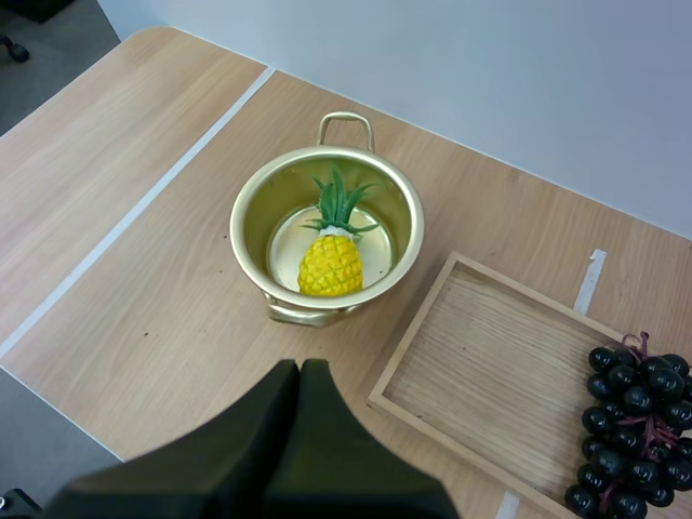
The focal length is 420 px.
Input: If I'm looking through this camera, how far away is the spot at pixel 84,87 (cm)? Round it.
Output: 55 cm.
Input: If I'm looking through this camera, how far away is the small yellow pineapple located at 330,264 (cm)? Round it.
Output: 35 cm.
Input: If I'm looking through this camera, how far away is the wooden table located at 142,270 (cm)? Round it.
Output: 42 cm.
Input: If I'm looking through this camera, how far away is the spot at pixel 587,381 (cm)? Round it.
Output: 36 cm.
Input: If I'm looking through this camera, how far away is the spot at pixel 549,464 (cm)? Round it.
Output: 33 cm.
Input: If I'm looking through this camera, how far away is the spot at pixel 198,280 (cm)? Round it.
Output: 42 cm.
